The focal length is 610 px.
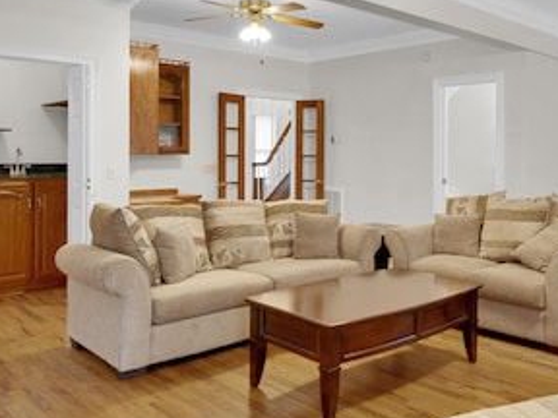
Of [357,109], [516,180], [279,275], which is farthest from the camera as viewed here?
[357,109]

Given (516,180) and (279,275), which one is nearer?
(279,275)

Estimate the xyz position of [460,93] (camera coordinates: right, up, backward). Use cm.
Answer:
(250, 159, -805)

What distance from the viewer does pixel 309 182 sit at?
27.4ft

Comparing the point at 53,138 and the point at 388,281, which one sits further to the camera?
the point at 53,138

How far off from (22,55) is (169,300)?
2604mm

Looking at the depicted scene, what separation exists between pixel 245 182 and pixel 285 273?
11.8 ft

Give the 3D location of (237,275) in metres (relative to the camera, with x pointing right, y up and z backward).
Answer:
(-0.25, -0.43, -4.09)

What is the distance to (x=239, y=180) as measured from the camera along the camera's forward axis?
7.64 metres

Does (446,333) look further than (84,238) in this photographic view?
No

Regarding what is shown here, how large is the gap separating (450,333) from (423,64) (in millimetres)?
3757

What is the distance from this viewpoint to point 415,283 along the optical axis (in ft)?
12.0

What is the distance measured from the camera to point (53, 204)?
6056 mm

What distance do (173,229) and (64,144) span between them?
340 cm

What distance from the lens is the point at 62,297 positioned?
5713 millimetres

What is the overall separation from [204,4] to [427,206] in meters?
3.29

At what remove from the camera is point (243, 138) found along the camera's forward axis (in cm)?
759

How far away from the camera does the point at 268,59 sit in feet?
26.0

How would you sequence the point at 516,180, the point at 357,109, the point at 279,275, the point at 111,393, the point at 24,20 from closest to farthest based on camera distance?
the point at 111,393 → the point at 279,275 → the point at 24,20 → the point at 516,180 → the point at 357,109

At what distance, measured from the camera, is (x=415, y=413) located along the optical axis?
116 inches

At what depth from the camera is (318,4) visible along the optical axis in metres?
5.75

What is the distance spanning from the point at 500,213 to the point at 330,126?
4.07 meters

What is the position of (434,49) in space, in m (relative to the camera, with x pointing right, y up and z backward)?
(1.80, 1.85, -6.73)
